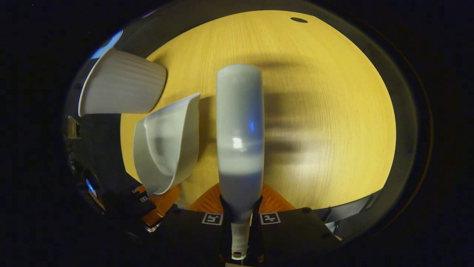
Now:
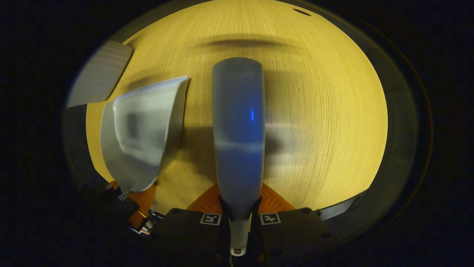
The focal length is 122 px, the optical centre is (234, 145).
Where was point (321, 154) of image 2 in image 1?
[324, 153]
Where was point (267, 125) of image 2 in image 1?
[274, 132]
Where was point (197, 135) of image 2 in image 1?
hidden
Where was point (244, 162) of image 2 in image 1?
moved
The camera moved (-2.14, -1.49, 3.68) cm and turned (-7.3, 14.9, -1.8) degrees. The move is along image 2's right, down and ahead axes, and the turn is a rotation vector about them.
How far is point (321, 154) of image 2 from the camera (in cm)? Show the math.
In image 1: (324, 153)
Lens distortion: too large to triangulate
Depth ≈ 11.7 cm
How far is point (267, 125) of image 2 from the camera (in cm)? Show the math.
In image 1: (274, 132)
Lens distortion: small
Without the rotation = (274, 132) rotated by (7.3, -14.9, 1.8) degrees = (242, 118)
Parallax in x = 242 − 267 = -25 px
Pixels from centre = 242 − 234 = 8 px
Depth = (focal length × move right − pixels from centre × move ahead) ÷ parallax = (122 × (-2.14) − 8 × 3.68) ÷ (-25) = (-261.08 − 29.44) ÷ (-25) = -290.52 ÷ (-25) = 11.6 cm
